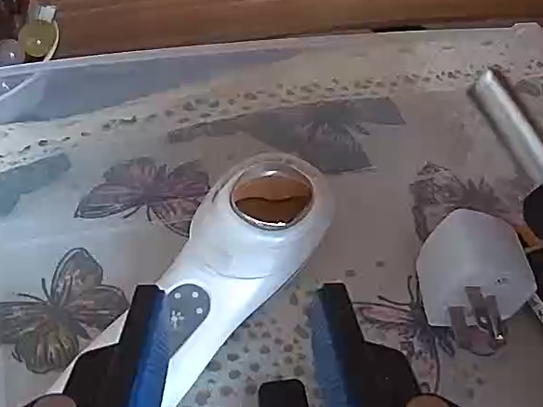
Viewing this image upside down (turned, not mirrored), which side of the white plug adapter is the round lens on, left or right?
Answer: right
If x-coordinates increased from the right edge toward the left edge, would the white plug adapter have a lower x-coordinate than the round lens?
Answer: yes
